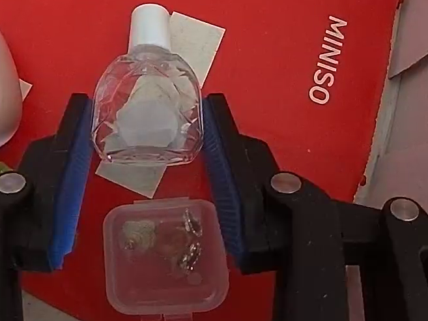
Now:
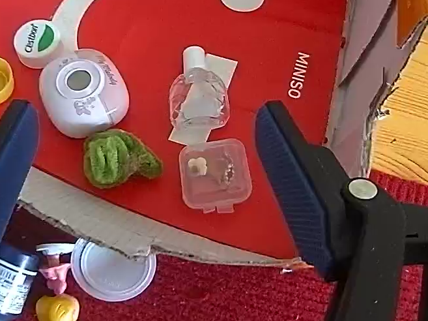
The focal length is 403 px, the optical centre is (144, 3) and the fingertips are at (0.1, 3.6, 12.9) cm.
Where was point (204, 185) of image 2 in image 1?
[146, 272]
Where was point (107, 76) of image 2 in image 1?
out of view
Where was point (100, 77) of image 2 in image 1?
out of view
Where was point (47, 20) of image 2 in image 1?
out of view
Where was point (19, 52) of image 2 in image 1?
out of view
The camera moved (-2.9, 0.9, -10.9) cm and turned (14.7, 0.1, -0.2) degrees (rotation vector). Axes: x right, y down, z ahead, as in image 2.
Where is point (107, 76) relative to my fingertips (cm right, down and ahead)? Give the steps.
Match in image 1: out of view, so can't triangulate
Depth ≈ 21.5 cm
Right of the camera = (x − centre x) × depth ÷ focal length = (107 − 144) × 21.5 ÷ 403 = -2.0 cm
Down from the camera = (y − centre y) × depth ÷ focal length = (76 − 3) × 21.5 ÷ 403 = 3.9 cm
Offset = (right, down, depth) − fingertips = (-2.0, 3.9, 21.5) − (0.1, 3.6, 12.9) = (-2.1, 0.3, 8.6) cm
Would the fingertips close on that exact spot? no
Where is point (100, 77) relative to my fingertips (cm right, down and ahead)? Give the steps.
Match in image 1: out of view, so can't triangulate
Depth ≈ 21.3 cm
Right of the camera = (x − centre x) × depth ÷ focal length = (100 − 144) × 21.3 ÷ 403 = -2.3 cm
Down from the camera = (y − centre y) × depth ÷ focal length = (77 − 3) × 21.3 ÷ 403 = 3.9 cm
Offset = (right, down, depth) − fingertips = (-2.3, 3.9, 21.3) − (0.1, 3.6, 12.9) = (-2.4, 0.3, 8.4) cm
Would the fingertips close on that exact spot? no
